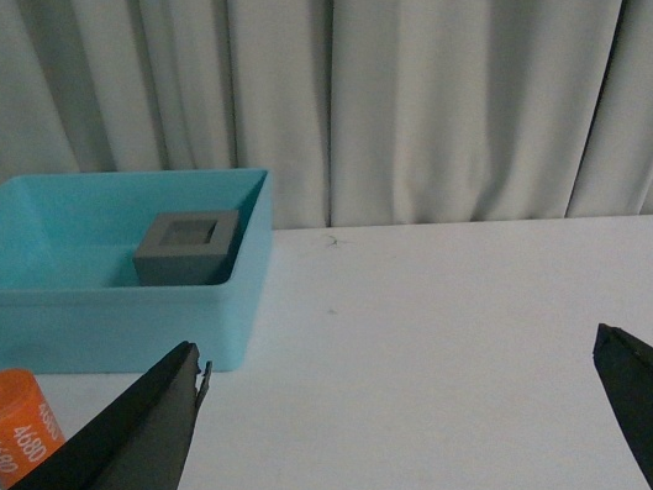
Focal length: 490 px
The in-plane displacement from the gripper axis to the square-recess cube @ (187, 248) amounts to 15.5 cm to the left and 18.0 cm down.
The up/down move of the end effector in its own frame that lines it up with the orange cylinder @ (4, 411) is 18.9 cm down.
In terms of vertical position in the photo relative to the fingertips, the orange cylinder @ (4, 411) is further down.
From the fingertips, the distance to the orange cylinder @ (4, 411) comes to 32.6 cm.
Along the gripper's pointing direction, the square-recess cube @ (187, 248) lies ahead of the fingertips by 32.9 cm.
